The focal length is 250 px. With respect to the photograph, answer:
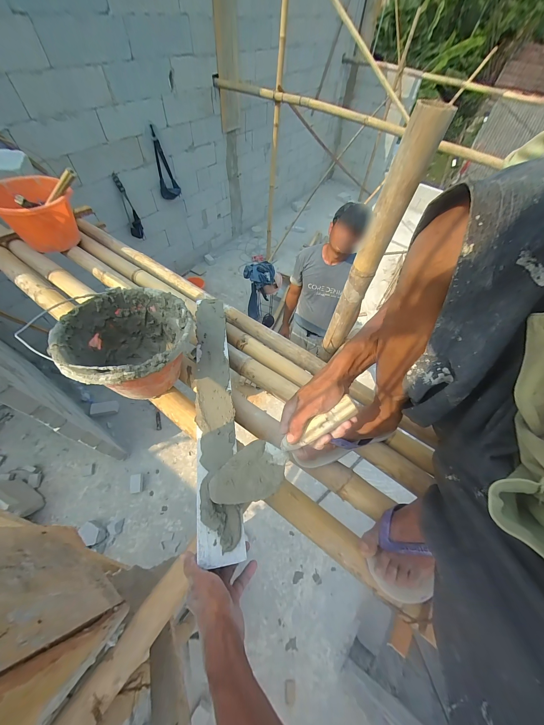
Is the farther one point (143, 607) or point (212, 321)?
point (212, 321)

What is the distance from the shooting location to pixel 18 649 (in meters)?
0.24

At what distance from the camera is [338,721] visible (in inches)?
58.43

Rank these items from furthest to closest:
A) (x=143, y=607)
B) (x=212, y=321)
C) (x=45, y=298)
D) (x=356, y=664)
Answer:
(x=356, y=664)
(x=45, y=298)
(x=212, y=321)
(x=143, y=607)

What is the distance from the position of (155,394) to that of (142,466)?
1.92 m

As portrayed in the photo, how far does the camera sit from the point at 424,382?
0.32m

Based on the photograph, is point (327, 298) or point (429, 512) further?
point (327, 298)

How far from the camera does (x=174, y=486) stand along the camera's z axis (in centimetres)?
206.1

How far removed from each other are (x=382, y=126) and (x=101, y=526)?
383.7 centimetres

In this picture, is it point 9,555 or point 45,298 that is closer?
point 9,555

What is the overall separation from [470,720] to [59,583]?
1.517 ft

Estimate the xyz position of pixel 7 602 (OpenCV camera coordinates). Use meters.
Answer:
(-0.286, 0.259, 0.271)

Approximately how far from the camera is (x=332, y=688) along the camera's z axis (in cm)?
153.6

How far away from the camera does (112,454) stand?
6.098 feet

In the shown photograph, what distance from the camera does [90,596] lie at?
375 mm

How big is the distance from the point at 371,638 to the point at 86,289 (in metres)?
2.73

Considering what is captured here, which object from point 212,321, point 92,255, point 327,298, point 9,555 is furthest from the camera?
point 327,298

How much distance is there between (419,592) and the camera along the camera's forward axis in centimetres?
41.8

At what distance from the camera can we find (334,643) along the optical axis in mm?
1656

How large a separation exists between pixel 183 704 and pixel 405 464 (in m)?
0.58

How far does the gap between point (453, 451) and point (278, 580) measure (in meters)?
2.00

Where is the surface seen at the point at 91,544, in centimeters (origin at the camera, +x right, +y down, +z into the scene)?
(-125.5, 127.0, 174.6)

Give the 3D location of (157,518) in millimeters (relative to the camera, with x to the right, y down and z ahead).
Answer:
(-875, 1195, 1921)
